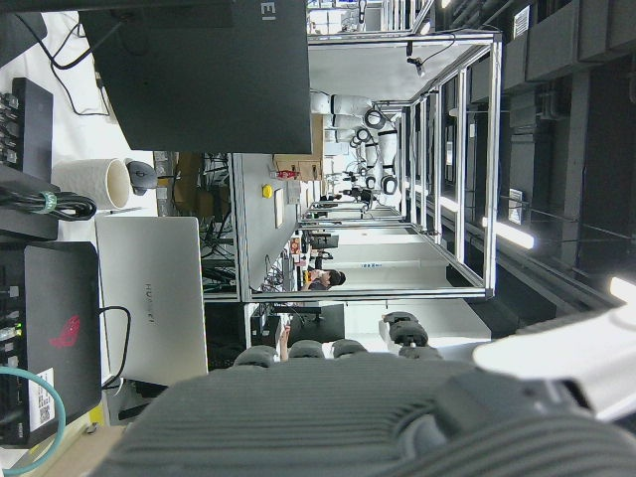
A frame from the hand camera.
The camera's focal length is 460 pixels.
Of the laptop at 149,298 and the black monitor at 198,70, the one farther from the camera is the laptop.
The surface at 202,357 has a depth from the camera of 86.2 centimetres.
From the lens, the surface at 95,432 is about 76.9 centimetres away.
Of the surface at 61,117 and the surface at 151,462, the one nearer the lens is the surface at 151,462.
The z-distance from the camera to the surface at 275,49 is 66.0 centimetres.
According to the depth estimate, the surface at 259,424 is 8.6 centimetres from the camera.
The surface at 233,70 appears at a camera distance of 68.8 centimetres.
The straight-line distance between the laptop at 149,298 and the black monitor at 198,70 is 42.1 centimetres.
